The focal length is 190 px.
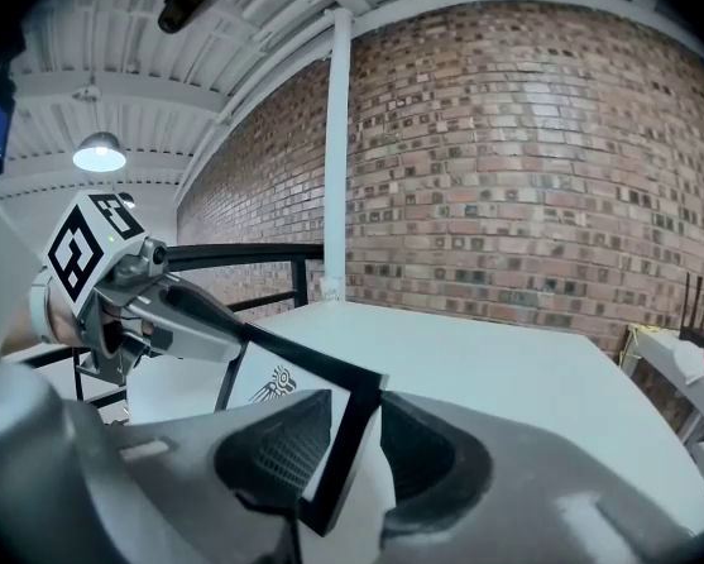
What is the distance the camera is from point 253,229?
1439 millimetres

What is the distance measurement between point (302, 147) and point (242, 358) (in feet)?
4.213

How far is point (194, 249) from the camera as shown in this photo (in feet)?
1.686

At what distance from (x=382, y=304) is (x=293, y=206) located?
0.805 meters

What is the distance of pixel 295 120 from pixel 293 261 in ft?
3.308

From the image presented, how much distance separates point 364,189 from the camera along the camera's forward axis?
853 millimetres

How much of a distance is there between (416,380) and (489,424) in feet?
0.653

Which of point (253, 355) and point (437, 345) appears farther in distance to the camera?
point (437, 345)

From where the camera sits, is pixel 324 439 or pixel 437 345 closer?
pixel 324 439

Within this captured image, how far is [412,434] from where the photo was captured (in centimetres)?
7.1

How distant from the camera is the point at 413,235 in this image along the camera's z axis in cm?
75.5

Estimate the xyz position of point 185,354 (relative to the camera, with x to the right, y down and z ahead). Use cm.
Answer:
(-14.0, 5.8, 12.5)

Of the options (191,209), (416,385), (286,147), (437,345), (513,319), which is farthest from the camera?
(191,209)

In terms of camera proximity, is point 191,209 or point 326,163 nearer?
point 326,163

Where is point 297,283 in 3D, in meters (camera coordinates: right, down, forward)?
(-0.259, 0.008, 0.899)

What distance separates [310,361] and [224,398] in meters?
0.107

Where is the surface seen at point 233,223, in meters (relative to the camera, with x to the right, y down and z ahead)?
(-1.130, -0.572, 1.648)

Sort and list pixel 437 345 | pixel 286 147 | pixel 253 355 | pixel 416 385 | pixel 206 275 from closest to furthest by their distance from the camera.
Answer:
pixel 253 355 → pixel 416 385 → pixel 437 345 → pixel 286 147 → pixel 206 275

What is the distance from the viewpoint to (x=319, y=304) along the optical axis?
62.6 centimetres

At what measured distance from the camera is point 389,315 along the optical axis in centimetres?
51.0

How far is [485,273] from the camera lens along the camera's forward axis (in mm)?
617

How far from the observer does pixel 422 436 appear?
6.4cm

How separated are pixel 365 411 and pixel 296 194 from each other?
123.9 cm
